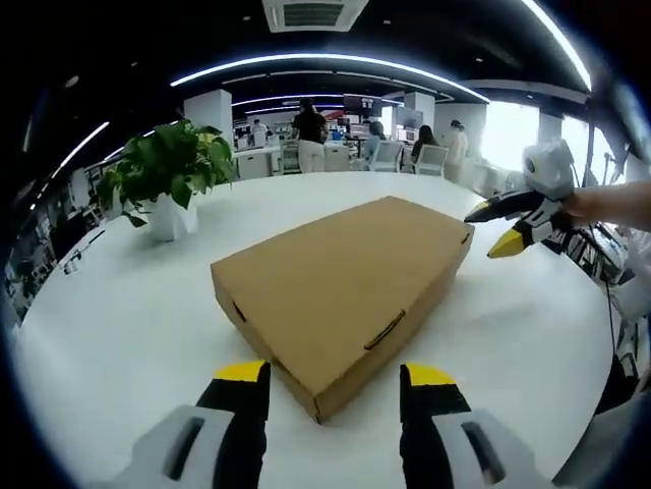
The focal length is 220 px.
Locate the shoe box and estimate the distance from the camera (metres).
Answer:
(341, 290), 0.151 metres

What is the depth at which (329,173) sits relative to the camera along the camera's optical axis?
0.936 metres

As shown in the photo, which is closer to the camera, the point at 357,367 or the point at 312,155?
the point at 357,367

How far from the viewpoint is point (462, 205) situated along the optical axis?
64.1 cm

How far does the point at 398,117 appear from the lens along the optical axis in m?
2.830

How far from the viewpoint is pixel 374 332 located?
0.408ft

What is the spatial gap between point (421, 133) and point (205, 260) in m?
3.129

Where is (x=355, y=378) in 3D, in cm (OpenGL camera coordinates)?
(1.3, -7.3, -12.5)

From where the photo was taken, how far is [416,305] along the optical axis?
152mm

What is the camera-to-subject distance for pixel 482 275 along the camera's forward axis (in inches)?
12.47

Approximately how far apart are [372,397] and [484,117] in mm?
5654

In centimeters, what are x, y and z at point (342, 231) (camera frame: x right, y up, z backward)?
(0.7, 3.6, -22.5)

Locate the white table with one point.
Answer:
(122, 336)

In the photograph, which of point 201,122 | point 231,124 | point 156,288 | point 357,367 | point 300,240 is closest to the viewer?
point 357,367

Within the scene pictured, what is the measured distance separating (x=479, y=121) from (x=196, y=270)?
568.9 cm

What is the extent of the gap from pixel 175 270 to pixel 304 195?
456 millimetres

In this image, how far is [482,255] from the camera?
0.373m

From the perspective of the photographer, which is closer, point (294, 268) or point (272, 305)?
point (272, 305)

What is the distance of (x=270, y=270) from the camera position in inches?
6.54
